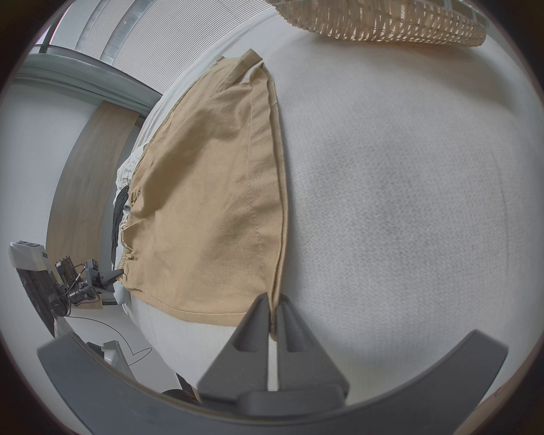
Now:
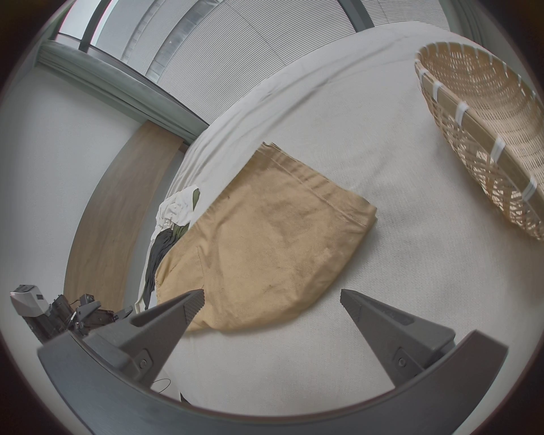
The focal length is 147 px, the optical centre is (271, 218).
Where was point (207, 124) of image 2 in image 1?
[161, 94]
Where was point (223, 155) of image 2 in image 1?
[168, 109]
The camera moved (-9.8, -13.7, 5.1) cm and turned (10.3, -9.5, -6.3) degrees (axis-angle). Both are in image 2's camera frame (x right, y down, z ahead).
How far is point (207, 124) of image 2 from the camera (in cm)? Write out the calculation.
Same point in image 1: (161, 94)
Lens distortion: too large to triangulate
Depth ≈ 106.9 cm
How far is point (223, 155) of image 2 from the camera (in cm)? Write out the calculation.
Same point in image 1: (168, 109)
Lens distortion: too large to triangulate
Depth ≈ 44.5 cm
